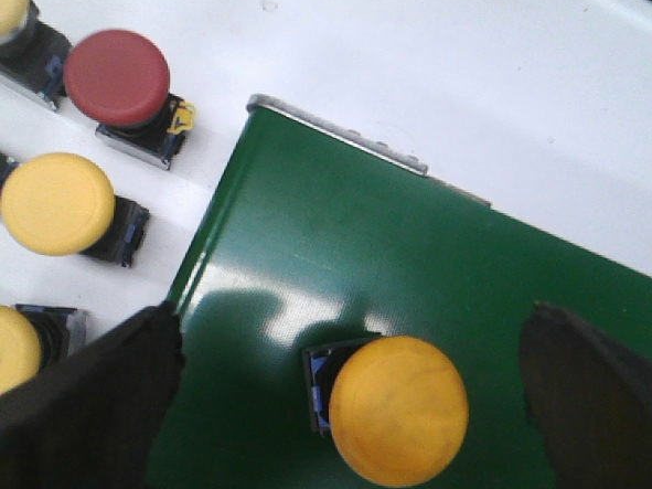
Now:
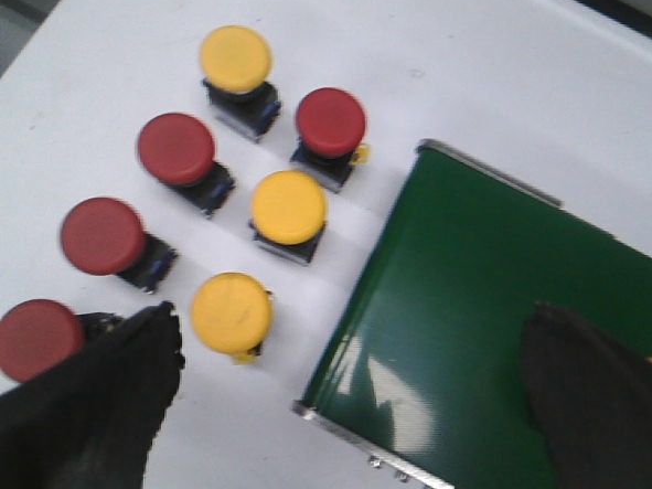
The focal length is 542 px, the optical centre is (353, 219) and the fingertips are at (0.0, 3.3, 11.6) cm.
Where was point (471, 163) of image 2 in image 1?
[311, 124]
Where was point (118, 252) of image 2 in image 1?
out of view
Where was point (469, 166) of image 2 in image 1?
[310, 127]
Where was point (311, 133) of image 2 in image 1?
[90, 95]
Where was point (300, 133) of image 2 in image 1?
[71, 97]
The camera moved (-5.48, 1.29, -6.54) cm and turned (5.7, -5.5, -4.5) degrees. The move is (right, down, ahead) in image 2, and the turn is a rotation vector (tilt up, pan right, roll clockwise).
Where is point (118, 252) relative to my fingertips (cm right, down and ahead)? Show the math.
In image 1: out of view, so can't triangulate
Depth by eye ~ 25.7 cm
Right of the camera = (x - centre x) * depth / focal length = (118 - 353) * 25.7 / 542 = -11.1 cm
Down from the camera = (y - centre y) * depth / focal length = (252 - 219) * 25.7 / 542 = 1.6 cm
Offset = (right, down, depth) - fingertips = (-11.1, 1.6, 25.7) - (0.0, 3.3, 11.6) = (-11.1, -1.7, 14.1) cm
Between the fingers? no
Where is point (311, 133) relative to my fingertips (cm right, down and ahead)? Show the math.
In image 1: (90, 95)
Lens distortion: small
With the camera's turn undone = (90, 95) rotated by (-5.7, 5.5, 4.5) degrees = (163, 137)
Shift in x = 163 - 311 = -148 px
Pixels from centre = 163 - 353 = -190 px
Depth = (focal length * move right - pixels from centre * move ahead) / shift = (542 * (-5.48) - (-190) * (-6.54)) / (-148) = (-2970.16 - 1242.6) / (-148) = -4212.76 / (-148) = 28.5 cm
Right of the camera = (x - centre x) * depth / focal length = (311 - 353) * 28.5 / 542 = -2.2 cm
Down from the camera = (y - centre y) * depth / focal length = (133 - 219) * 28.5 / 542 = -4.5 cm
Offset = (right, down, depth) - fingertips = (-2.2, -4.5, 28.5) - (0.0, 3.3, 11.6) = (-2.2, -7.8, 16.9) cm
Between the fingers? no
